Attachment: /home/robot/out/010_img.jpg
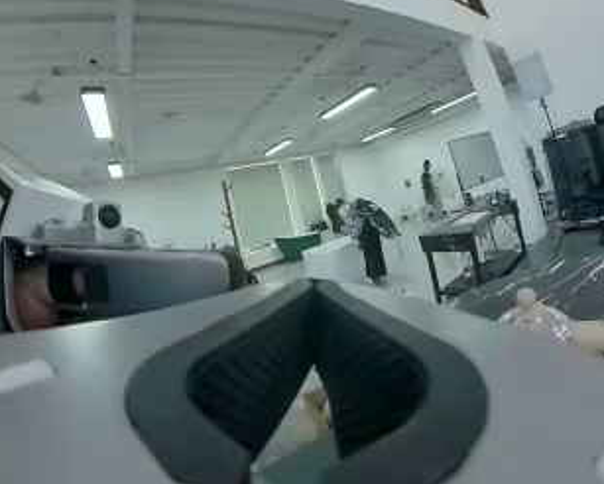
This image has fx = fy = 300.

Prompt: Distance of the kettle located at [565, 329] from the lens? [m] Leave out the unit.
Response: 0.28

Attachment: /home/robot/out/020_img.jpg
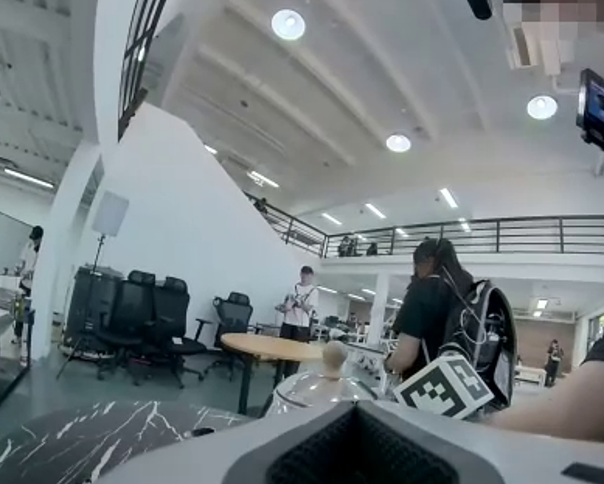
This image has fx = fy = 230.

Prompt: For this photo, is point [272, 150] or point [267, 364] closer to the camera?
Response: point [267, 364]

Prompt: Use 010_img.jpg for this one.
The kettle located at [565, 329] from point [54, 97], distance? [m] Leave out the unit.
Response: 3.71

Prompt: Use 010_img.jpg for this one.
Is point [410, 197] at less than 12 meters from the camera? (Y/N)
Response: Y

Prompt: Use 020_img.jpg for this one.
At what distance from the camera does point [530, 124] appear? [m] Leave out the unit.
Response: 3.57

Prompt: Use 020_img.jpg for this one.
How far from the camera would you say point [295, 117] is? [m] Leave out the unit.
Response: 6.36

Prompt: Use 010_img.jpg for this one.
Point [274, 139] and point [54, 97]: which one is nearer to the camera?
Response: point [54, 97]

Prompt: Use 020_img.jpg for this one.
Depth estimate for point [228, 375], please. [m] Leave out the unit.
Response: 3.00

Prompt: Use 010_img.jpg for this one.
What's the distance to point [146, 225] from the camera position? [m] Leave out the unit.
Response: 6.06

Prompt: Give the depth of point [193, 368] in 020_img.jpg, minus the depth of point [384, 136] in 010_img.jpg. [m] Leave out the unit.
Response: -3.40

